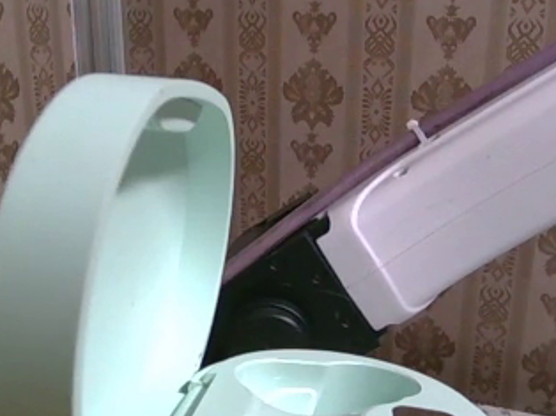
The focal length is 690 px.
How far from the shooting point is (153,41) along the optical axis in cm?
80.0

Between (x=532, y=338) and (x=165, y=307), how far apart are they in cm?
68.7

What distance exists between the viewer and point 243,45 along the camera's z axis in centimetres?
75.8

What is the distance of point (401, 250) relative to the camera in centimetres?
27.1

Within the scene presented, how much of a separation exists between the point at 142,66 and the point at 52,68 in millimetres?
99

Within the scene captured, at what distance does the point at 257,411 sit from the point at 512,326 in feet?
2.270

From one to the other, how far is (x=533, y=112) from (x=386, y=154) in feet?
0.197

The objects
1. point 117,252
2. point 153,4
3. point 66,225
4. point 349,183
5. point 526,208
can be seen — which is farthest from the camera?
point 153,4

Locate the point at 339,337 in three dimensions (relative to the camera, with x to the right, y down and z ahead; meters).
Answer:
(0.025, 0.052, 0.277)

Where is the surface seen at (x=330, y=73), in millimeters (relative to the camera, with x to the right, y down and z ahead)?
(55, -140, 728)

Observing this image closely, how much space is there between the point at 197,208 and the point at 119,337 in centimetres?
2.3

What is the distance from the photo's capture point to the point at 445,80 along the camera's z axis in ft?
2.248

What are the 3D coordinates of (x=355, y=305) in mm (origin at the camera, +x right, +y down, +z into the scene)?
(31, 39, 274)

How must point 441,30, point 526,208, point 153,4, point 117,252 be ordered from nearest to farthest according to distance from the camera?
point 117,252 → point 526,208 → point 441,30 → point 153,4

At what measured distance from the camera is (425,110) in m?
0.699

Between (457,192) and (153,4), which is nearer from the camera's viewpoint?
(457,192)

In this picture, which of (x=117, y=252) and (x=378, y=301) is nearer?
(x=117, y=252)

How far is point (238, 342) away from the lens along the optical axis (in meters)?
0.266

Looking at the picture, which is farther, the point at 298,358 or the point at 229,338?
the point at 229,338

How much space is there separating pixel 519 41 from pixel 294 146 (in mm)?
256

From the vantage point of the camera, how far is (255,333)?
0.264 meters

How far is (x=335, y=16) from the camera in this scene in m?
0.712

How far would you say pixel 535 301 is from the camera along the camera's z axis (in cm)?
69.8
